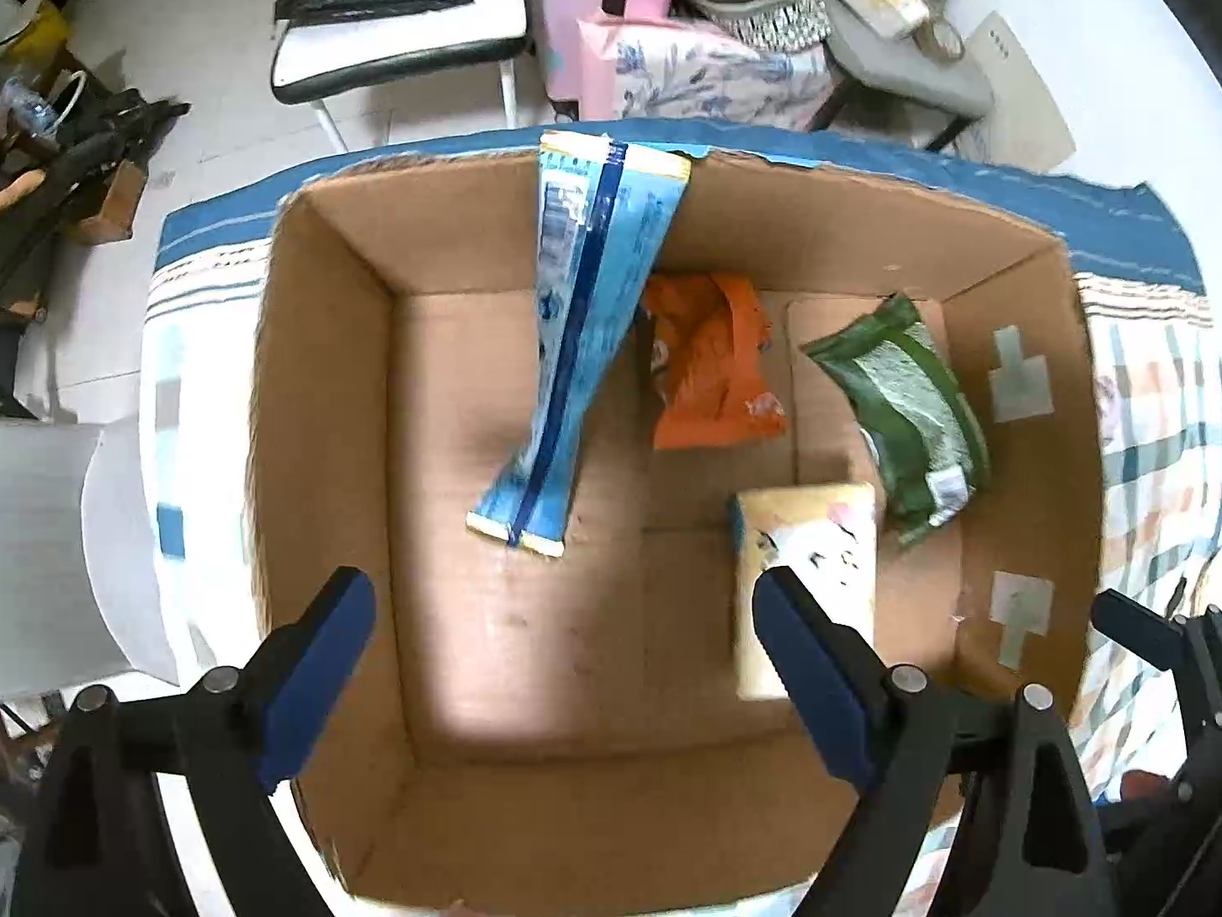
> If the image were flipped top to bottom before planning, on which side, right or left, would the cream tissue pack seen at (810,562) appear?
right
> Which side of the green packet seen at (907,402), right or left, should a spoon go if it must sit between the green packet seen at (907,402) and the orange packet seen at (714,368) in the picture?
left
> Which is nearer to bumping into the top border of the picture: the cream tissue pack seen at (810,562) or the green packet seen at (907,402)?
the green packet
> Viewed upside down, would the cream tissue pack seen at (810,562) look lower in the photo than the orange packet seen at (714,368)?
no
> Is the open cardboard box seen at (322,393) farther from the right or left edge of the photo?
right
